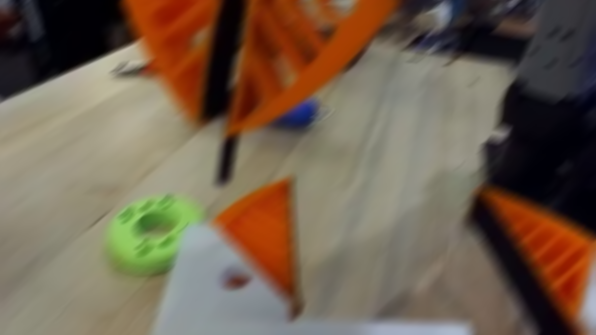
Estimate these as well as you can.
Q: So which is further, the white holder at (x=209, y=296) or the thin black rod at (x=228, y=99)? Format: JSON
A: {"estimate": "thin black rod"}
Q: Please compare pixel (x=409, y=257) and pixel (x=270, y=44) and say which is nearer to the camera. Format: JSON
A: {"estimate": "pixel (x=270, y=44)"}
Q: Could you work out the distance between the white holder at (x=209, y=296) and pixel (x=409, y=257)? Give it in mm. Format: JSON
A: {"estimate_mm": 309}
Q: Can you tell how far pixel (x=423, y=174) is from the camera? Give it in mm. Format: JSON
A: {"estimate_mm": 508}
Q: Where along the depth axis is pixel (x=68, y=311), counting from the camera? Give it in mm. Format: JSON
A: {"estimate_mm": 314}
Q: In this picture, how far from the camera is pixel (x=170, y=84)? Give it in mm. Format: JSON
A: {"estimate_mm": 138}
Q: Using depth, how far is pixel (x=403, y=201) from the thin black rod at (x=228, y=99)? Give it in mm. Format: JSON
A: {"estimate_mm": 356}
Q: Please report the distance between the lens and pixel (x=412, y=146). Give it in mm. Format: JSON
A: {"estimate_mm": 566}
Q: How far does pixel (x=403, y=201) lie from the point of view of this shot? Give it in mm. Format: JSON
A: {"estimate_mm": 459}
